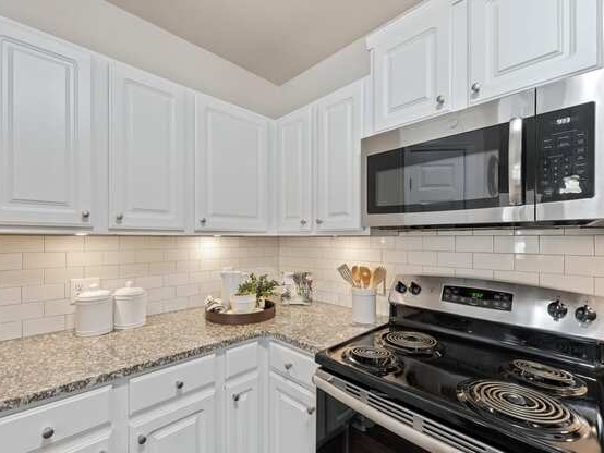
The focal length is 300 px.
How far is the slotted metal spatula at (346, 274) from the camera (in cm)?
186.5
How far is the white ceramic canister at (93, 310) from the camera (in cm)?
147.1
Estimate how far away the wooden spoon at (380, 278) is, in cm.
173.0
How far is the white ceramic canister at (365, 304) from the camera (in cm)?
165.1
